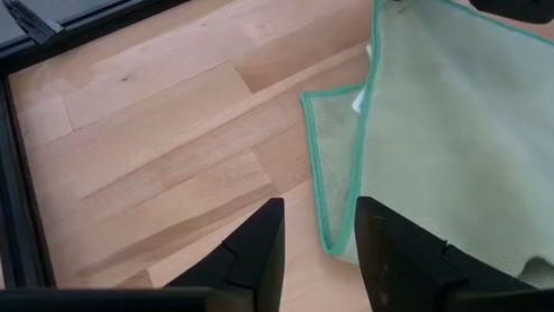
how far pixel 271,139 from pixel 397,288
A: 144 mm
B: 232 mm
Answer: B: 232 mm
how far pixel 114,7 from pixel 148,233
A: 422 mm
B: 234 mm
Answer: B: 234 mm
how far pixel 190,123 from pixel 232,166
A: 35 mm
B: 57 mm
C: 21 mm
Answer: B: 57 mm
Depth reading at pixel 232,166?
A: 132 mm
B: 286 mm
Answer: B: 286 mm
